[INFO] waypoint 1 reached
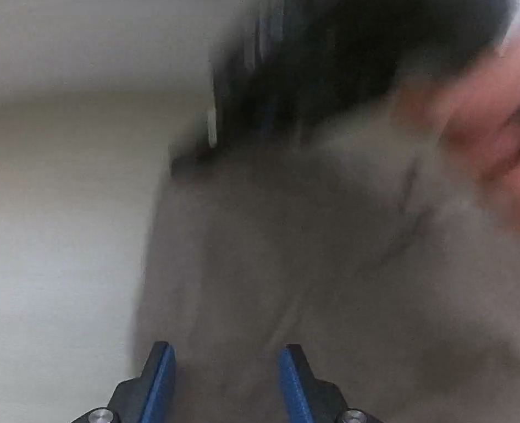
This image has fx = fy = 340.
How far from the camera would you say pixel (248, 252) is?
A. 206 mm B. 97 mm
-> A. 206 mm
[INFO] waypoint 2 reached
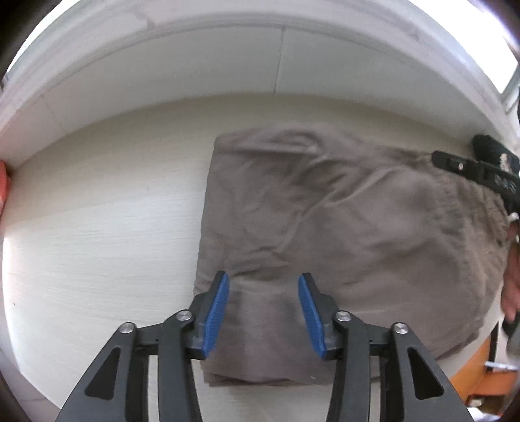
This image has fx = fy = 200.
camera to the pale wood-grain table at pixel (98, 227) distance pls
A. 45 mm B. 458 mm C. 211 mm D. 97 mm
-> C. 211 mm
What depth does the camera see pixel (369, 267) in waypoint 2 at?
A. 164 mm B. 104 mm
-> A. 164 mm
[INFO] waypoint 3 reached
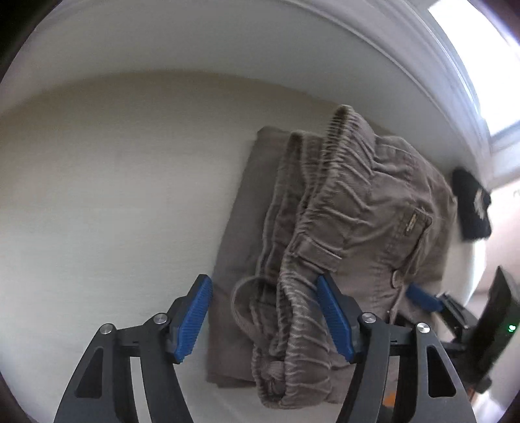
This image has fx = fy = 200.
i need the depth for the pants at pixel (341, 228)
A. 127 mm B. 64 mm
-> A. 127 mm
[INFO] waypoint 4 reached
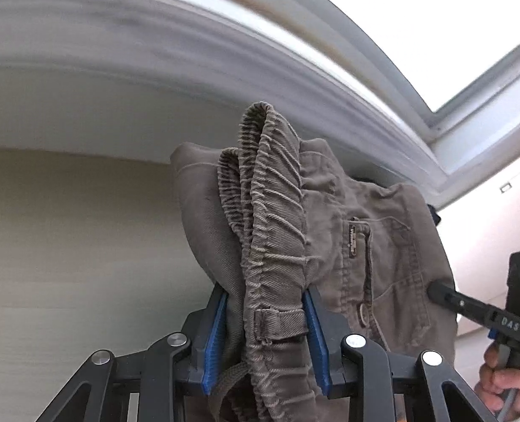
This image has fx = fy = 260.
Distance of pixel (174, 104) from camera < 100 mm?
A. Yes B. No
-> B. No
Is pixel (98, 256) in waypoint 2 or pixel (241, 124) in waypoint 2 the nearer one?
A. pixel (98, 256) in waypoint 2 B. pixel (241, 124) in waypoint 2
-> A. pixel (98, 256) in waypoint 2
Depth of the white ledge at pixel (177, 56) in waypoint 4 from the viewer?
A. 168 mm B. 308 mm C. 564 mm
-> A. 168 mm
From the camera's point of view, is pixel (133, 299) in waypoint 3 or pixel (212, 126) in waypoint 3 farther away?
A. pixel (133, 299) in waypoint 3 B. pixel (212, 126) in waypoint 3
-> B. pixel (212, 126) in waypoint 3
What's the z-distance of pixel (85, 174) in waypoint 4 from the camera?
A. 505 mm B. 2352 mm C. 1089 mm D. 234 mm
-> D. 234 mm
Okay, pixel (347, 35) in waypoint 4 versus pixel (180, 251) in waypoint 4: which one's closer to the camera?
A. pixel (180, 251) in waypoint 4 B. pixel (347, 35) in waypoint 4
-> A. pixel (180, 251) in waypoint 4
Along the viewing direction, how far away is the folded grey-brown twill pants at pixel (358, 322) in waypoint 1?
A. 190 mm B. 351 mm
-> A. 190 mm
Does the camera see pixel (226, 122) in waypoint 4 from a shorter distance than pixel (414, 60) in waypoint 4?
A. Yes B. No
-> A. Yes
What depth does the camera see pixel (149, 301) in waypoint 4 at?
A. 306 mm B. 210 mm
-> B. 210 mm
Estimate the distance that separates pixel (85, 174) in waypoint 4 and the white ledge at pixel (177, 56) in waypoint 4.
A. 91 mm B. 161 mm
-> B. 161 mm
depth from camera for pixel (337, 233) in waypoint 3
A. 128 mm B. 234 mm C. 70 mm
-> A. 128 mm
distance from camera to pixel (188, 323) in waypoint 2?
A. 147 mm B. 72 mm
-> B. 72 mm
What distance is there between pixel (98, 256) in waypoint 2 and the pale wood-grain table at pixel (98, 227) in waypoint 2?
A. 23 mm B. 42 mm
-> B. 42 mm
